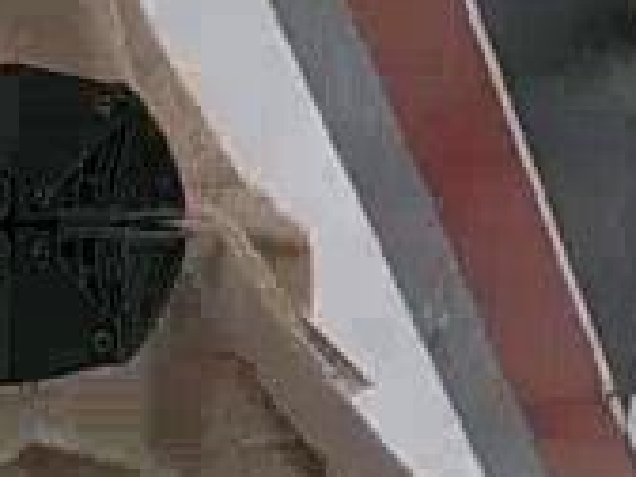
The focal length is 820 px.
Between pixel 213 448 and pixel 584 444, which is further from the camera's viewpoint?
pixel 584 444

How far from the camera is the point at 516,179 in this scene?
10.121 feet

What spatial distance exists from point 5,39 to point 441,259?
2.12 meters

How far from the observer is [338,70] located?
2142mm

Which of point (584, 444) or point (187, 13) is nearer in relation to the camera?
point (187, 13)

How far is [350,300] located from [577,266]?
3.18 meters

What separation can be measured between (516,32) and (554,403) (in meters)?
1.57

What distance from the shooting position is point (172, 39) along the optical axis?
0.46m

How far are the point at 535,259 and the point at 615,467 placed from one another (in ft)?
3.56

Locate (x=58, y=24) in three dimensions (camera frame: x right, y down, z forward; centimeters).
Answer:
(-10.3, -8.7, 35.4)

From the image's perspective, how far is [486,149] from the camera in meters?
2.87

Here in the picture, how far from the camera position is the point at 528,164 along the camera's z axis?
3.23 m

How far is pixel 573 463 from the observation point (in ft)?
9.86

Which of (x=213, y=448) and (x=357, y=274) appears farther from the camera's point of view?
(x=357, y=274)

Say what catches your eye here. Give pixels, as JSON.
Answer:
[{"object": "towel", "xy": [259, 437]}]

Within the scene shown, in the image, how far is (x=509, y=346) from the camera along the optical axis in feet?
8.92

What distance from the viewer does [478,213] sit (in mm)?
2725

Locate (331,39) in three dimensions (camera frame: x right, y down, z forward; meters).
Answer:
(0.042, -0.513, 2.131)
